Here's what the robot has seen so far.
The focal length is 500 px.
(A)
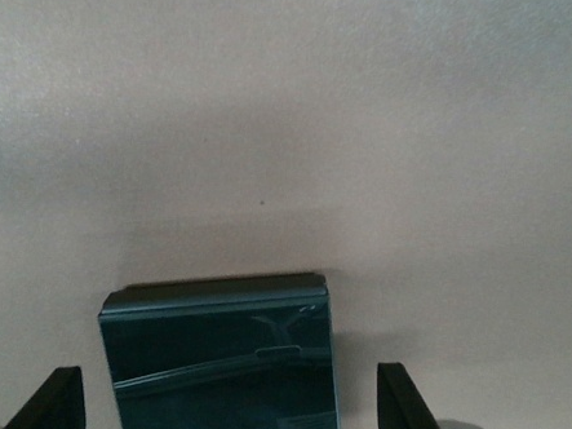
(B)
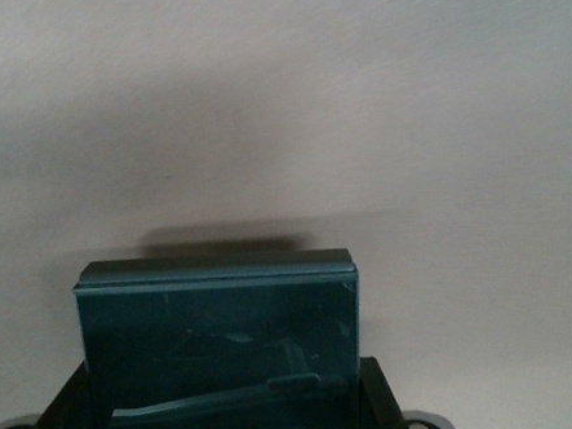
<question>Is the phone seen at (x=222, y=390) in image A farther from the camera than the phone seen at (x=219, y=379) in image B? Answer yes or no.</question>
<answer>yes</answer>
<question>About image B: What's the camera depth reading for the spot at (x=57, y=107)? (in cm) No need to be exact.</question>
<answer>14</answer>
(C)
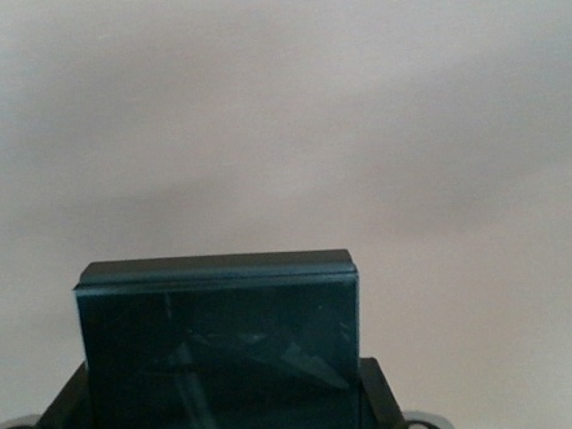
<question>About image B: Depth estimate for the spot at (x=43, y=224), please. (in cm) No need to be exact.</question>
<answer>15</answer>
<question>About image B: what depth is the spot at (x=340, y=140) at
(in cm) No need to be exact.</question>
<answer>15</answer>
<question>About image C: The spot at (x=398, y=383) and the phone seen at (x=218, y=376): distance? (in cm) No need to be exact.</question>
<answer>25</answer>
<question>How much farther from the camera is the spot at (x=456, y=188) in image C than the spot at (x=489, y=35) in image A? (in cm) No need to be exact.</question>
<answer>14</answer>
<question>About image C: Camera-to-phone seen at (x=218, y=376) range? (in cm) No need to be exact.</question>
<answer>13</answer>
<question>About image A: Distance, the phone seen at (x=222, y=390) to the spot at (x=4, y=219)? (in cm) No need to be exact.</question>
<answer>9</answer>
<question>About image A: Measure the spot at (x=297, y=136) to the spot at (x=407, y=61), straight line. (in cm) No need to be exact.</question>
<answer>4</answer>
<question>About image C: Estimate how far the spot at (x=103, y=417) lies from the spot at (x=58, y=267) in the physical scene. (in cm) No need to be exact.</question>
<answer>17</answer>
